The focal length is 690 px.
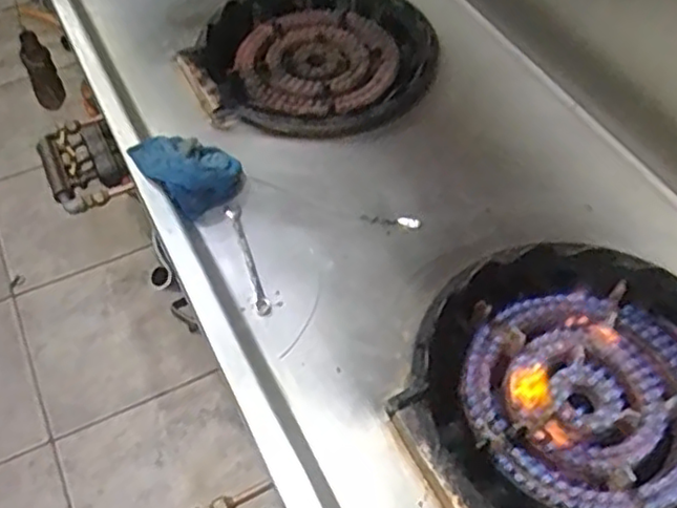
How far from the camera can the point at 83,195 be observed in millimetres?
885

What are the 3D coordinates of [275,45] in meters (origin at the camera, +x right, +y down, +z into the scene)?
(-0.092, -0.304, 0.999)

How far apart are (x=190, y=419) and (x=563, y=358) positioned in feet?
3.193

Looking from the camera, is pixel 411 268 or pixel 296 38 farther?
pixel 296 38

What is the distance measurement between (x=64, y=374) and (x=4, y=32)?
1264 millimetres

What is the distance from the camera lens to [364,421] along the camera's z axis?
65.5cm

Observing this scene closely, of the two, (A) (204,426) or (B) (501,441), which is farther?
(A) (204,426)

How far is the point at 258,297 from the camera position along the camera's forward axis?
0.726 m

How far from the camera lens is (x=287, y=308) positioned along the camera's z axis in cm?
73.0

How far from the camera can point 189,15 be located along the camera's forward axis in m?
1.051

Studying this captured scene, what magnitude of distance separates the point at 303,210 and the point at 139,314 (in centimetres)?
94.2

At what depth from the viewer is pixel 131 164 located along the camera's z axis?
825 mm

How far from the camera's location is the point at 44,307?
1650 millimetres

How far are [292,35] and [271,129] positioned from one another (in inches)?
8.09

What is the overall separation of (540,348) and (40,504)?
1.117 m

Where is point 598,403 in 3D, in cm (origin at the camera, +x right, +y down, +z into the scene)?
(25.4, 14.6, 67.8)

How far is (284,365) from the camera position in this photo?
68.5 cm

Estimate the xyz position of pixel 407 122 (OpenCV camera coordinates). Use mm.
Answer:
(90, -172, 901)

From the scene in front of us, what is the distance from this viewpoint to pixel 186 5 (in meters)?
1.051

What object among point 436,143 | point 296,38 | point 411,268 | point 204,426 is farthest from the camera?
point 204,426

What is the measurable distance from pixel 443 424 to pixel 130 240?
1229 millimetres

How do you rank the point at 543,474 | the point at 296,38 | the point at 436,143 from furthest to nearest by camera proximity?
the point at 296,38
the point at 436,143
the point at 543,474

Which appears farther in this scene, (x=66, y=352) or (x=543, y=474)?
(x=66, y=352)
